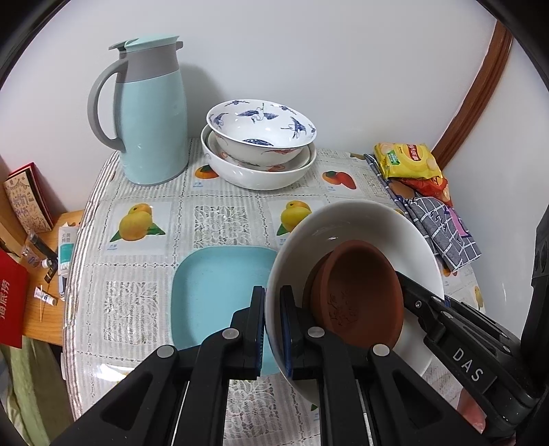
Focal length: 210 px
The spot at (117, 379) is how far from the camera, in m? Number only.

0.150

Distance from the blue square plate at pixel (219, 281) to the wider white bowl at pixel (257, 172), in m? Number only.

0.146

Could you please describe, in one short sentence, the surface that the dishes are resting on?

The dishes are on a table covered with a light tablecloth printed with fruit.

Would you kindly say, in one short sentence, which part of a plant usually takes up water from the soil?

The roots usually take up water from the soil.

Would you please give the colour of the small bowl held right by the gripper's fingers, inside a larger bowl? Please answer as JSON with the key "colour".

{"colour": "brown"}

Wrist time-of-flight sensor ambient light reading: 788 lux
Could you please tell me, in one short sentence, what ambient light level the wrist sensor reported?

The wrist sensor reported an ambient light level of 788 lux.

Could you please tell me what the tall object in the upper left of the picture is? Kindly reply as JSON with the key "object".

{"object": "jug"}

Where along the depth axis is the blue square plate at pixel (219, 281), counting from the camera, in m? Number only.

0.234

